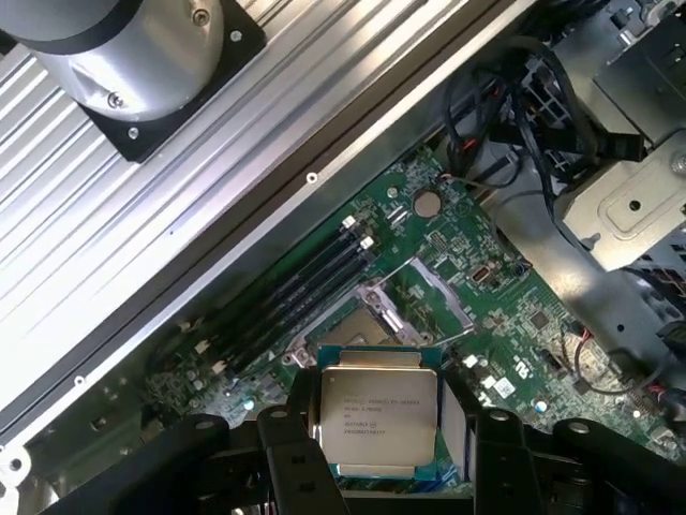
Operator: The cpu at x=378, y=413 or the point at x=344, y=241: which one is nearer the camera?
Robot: the cpu at x=378, y=413
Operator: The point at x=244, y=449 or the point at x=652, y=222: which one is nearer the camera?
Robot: the point at x=244, y=449
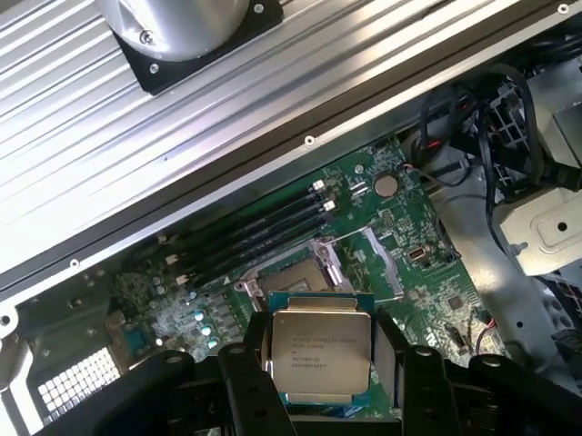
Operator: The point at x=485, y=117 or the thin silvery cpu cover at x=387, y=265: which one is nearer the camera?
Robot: the point at x=485, y=117
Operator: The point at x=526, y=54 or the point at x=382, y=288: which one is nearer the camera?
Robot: the point at x=526, y=54
